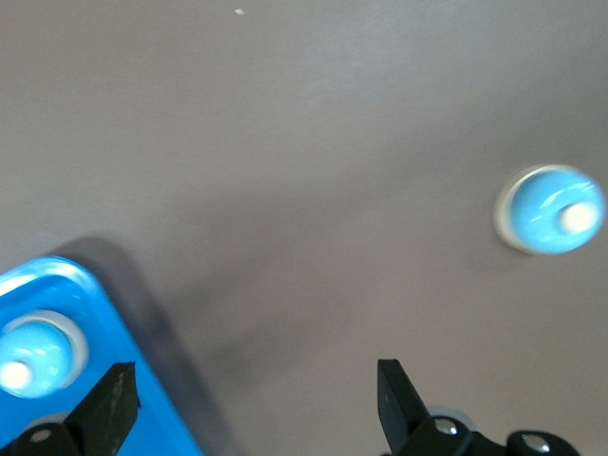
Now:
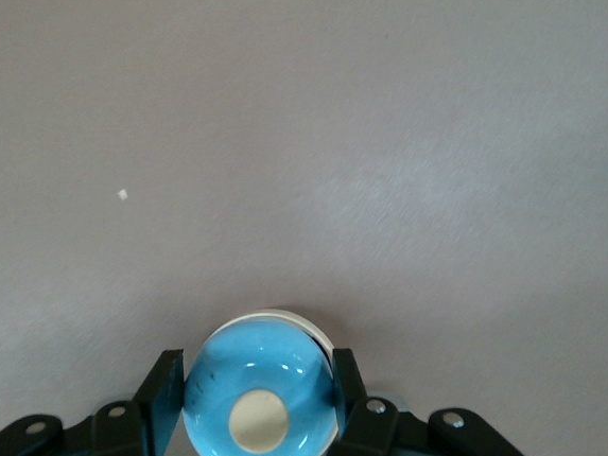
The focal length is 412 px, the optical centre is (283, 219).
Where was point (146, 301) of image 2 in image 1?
[277, 82]
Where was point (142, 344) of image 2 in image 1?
[282, 109]
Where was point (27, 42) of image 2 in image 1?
out of view
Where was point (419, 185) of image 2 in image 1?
out of view
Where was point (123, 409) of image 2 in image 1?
on the gripper
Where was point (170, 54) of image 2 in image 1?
out of view
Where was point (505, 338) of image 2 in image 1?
[496, 47]
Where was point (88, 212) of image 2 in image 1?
[221, 34]
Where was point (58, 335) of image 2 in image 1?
[226, 119]
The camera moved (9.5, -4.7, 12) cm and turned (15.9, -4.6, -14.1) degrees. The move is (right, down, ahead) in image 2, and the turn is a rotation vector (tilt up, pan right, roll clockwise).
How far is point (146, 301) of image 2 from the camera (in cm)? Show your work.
Same point in image 1: (277, 82)
Lens distortion: small
Corrected for the turn = (277, 82) rotated by (-15.9, 4.6, 14.1) degrees = (328, 206)
Parallax in x = 328 - 146 = 182 px
Pixels from centre = 328 - 283 = 45 px
Depth = (focal length * move right - pixels from centre * move ahead) / parallax = (412 * 9.5 - 45 * 12) / 182 = (3914 - 540) / 182 = 3374 / 182 = 18.5 cm
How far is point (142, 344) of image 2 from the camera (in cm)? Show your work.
Same point in image 1: (282, 109)
Lens distortion: small
Corrected for the turn = (282, 109) rotated by (-15.9, 4.6, 14.1) degrees = (327, 232)
Parallax in x = 327 - 142 = 185 px
Pixels from centre = 327 - 283 = 44 px
Depth = (focal length * move right - pixels from centre * move ahead) / parallax = (412 * 9.5 - 44 * 12) / 185 = (3914 - 528) / 185 = 3386 / 185 = 18.3 cm
